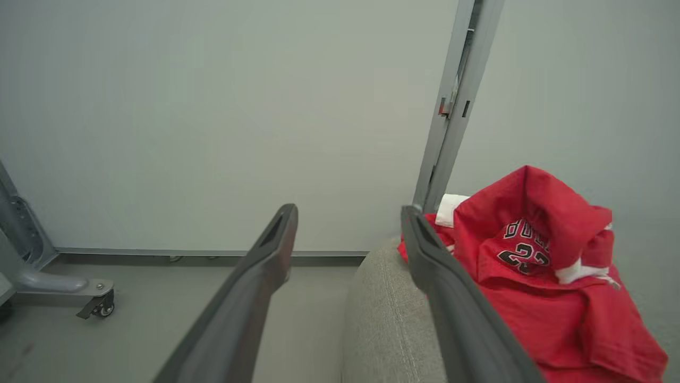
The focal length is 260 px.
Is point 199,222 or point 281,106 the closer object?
point 281,106

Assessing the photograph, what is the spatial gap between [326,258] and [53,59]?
0.76 meters

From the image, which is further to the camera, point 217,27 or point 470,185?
point 470,185

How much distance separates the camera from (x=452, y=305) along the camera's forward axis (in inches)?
2.63

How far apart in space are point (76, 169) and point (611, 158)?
129.6cm

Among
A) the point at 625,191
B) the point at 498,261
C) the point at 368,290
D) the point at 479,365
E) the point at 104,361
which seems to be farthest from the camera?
the point at 625,191

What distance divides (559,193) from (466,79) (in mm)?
415

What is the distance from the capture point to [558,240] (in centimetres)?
20.2

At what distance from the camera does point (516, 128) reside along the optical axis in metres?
0.59

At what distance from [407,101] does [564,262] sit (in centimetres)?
42.7

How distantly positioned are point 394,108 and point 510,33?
0.26m

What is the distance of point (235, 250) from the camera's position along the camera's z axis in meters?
0.70

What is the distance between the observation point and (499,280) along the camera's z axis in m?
0.22

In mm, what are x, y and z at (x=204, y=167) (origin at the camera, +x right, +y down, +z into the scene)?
(-303, -52, 582)

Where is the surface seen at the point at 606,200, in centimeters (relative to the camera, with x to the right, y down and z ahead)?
(75.7, 2.6, 70.3)

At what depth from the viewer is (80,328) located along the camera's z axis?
560 millimetres

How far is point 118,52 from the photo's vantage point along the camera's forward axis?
45.9 centimetres

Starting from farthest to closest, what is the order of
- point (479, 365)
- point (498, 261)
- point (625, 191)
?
point (625, 191) → point (498, 261) → point (479, 365)

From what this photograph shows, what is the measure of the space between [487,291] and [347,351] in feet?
0.79

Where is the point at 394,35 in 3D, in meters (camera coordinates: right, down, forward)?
(0.104, -0.295, 0.487)

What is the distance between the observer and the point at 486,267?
230 mm

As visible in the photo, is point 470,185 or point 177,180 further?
point 470,185

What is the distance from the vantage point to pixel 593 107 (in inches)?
22.50
